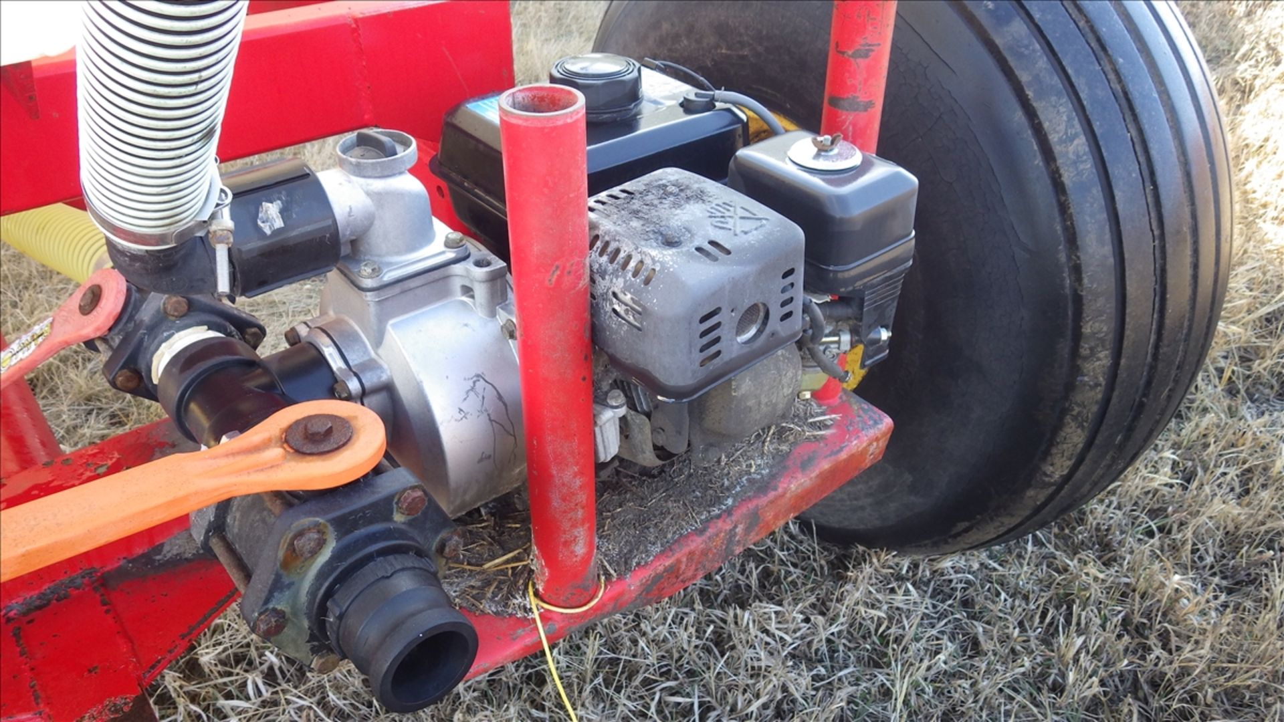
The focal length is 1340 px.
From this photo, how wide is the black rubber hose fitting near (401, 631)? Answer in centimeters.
Roughly 6.4 centimeters.

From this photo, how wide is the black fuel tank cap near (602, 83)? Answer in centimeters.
Roughly 6.6 centimeters.

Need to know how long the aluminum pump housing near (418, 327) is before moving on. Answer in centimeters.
Roughly 25.0 centimeters.

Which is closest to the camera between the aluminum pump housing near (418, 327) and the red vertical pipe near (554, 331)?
The red vertical pipe.

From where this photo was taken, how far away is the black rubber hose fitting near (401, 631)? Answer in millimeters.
Roughly 723 millimeters.

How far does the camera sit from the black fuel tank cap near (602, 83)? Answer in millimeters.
Roughly 915 millimeters.

